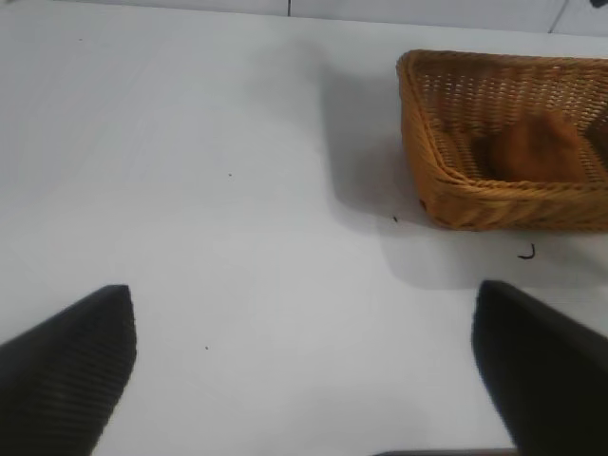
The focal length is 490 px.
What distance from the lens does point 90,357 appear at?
100mm

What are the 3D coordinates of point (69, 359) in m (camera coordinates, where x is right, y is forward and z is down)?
(-0.045, 0.092, 0.027)

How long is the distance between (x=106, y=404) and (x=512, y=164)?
0.49 m

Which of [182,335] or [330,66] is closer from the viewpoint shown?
[182,335]

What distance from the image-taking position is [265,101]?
0.57 m

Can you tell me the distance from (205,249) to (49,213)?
0.15 metres

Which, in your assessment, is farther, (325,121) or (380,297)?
(325,121)

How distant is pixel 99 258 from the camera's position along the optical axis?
16.70 inches

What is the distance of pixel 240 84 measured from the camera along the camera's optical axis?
0.58 meters

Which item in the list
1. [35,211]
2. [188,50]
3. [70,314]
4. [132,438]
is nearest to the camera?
[70,314]

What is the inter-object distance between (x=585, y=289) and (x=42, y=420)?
1.566ft

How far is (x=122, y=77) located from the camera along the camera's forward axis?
1.882ft

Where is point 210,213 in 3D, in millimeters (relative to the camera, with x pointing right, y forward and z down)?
(-94, 464, -2)

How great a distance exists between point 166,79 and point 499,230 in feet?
1.35

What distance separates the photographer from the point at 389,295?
42.7 cm

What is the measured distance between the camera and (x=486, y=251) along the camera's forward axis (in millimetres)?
464

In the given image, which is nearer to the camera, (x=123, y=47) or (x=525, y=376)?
(x=525, y=376)

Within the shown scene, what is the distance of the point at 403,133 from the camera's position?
0.49 m

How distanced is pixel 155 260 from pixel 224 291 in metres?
0.07

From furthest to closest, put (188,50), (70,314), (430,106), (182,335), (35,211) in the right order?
(188,50)
(430,106)
(35,211)
(182,335)
(70,314)

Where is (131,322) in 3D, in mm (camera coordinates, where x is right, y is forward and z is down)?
(-44, 121, 27)

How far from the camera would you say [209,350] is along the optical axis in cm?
38.5

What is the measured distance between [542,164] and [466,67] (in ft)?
0.42
